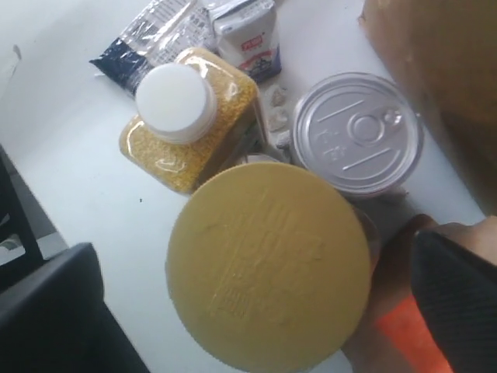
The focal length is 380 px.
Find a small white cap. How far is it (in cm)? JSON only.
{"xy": [176, 102], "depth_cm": 19.1}
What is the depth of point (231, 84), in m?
0.215
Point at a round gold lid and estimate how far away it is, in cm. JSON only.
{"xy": [268, 263], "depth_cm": 17.0}
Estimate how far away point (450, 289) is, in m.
0.098
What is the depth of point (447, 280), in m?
0.100
